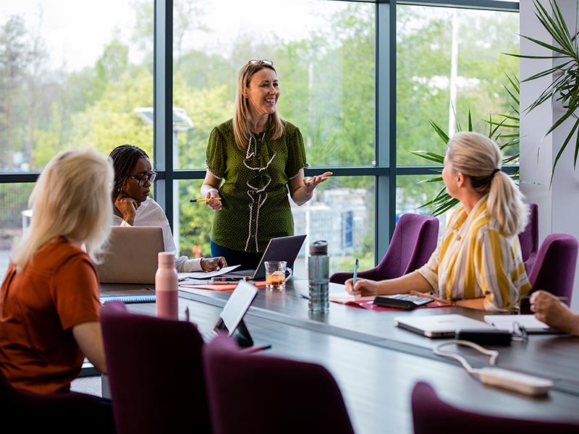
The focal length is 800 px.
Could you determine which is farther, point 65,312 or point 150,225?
point 150,225

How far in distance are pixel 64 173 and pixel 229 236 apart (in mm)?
2282

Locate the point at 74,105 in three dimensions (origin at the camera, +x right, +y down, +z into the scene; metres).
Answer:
(-1.43, -0.74, 5.29)

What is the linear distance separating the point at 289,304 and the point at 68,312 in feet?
3.56

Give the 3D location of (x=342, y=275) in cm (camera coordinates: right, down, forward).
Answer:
(30, 33, 454)

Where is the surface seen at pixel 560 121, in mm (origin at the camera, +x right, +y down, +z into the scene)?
(1696, -596, 4988)

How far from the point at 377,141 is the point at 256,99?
81.3 inches

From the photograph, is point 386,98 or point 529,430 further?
point 386,98

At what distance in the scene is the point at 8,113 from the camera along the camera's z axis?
5.10 metres

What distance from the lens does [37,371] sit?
229 centimetres

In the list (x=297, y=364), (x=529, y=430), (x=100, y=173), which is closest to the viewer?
(x=529, y=430)

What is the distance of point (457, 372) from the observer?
2.06 metres

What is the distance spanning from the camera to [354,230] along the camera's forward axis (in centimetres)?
628

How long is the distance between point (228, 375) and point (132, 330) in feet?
1.50

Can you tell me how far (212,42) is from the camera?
5.68 meters

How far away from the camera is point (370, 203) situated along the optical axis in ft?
20.7

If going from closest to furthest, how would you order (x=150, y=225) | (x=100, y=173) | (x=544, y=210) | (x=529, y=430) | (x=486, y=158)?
(x=529, y=430) < (x=100, y=173) < (x=486, y=158) < (x=150, y=225) < (x=544, y=210)

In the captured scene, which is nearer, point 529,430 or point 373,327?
point 529,430

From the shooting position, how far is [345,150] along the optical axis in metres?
6.19

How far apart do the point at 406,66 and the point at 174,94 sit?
1939 millimetres

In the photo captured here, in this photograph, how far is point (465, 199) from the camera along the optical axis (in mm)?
3205

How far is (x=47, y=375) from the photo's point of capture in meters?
2.30

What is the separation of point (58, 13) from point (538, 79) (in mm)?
3195
